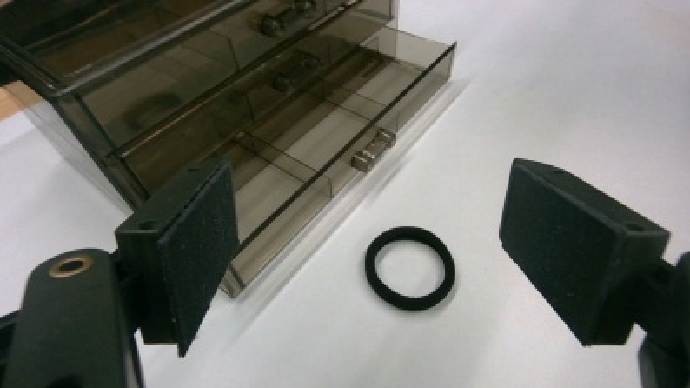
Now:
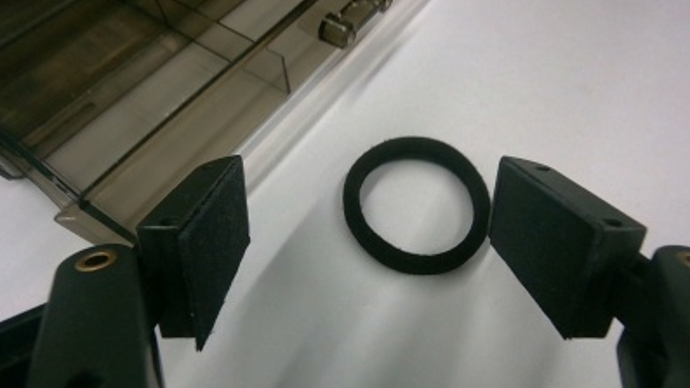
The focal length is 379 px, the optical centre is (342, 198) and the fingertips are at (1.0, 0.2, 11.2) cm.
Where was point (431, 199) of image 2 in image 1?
[419, 266]
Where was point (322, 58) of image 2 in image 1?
[351, 176]
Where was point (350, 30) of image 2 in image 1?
[369, 161]
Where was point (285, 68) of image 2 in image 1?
[330, 183]
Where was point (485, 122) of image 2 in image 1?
[455, 216]
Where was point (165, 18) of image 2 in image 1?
[254, 148]
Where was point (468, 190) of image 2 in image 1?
[442, 259]
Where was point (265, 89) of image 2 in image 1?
[316, 194]
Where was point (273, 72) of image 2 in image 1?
[322, 184]
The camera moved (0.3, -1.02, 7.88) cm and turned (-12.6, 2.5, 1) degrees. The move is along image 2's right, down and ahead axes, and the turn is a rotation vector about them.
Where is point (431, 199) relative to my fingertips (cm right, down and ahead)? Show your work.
In image 1: (419, 266)
Lens distortion: small
With the camera's turn undone = (419, 266) rotated by (12.6, -2.5, -1) degrees = (401, 181)
Shift in x = 401 − 431 = -30 px
Pixels from centre = 401 − 342 = 59 px
Depth = (focal length × move right − pixels from centre × move ahead) / shift = (379 × 0.3 − 59 × 7.88) / (-30) = (113.7 − 464.92) / (-30) = -351.22 / (-30) = 11.7 cm
Right of the camera = (x − centre x) × depth / focal length = (431 − 342) × 11.7 / 379 = 2.7 cm
Down from the camera = (y − centre y) × depth / focal length = (199 − 198) × 11.7 / 379 = 0.0 cm
From the fingertips = (right, down, depth) − fingertips = (2.7, 0.0, 11.7) − (1.0, 0.2, 11.2) = (1.7, -0.2, 0.5) cm
Is that point where the fingertips would close? maybe
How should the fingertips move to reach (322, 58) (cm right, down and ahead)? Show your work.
In image 1: (351, 176)
Lens distortion: small
With the camera's turn undone = (351, 176) rotated by (12.6, -2.5, -1) degrees = (333, 90)
Shift in y = 90 − 58 = 32 px
Pixels from centre = 90 − 198 = -108 px
Depth = (focal length × move down − pixels from centre × move ahead) / shift = (379 × (-1.02) − (-108) × 7.88) / 32 = (-386.58 − (-851.04)) / 32 = 464.46 / 32 = 14.5 cm
Right of the camera = (x − centre x) × depth / focal length = (322 − 342) × 14.5 / 379 = -0.8 cm
Down from the camera = (y − centre y) × depth / focal length = (58 − 198) × 14.5 / 379 = -5.4 cm
From the fingertips = (right, down, depth) − fingertips = (-0.8, -5.4, 14.5) − (1.0, 0.2, 11.2) = (-1.8, -5.6, 3.3) cm
Is that point where the fingertips would close? no
